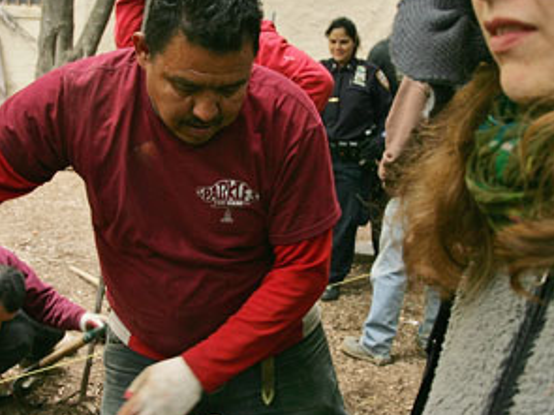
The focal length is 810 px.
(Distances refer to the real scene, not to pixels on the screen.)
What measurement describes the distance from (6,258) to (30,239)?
3072mm

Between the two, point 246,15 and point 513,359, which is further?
point 246,15

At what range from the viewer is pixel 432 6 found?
1.18 metres

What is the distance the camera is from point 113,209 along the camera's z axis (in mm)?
2304

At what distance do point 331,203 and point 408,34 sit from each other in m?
1.23

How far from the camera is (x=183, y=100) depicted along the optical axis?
7.08 feet

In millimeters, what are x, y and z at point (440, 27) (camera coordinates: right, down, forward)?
(232, -256, 1156)

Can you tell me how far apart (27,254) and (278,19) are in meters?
6.84

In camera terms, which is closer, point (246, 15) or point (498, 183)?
point (498, 183)

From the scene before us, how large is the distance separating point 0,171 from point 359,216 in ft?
16.1

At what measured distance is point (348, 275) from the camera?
7522 millimetres

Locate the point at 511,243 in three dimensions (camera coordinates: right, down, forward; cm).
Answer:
(24, 4, 84)

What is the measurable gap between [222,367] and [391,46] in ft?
3.92

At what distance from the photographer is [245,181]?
2.29 m

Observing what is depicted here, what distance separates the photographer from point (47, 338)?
4.94 metres

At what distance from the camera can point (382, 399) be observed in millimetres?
5094

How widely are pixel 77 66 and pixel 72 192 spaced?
716cm

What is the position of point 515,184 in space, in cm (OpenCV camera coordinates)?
(26, -2, 88)

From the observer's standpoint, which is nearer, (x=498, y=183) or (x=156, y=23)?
(x=498, y=183)

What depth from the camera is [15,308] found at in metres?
4.28

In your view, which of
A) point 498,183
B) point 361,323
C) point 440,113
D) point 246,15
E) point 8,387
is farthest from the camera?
point 361,323

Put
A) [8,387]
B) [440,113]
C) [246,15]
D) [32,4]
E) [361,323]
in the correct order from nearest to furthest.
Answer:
[440,113] → [246,15] → [8,387] → [361,323] → [32,4]

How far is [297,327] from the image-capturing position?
8.29 ft
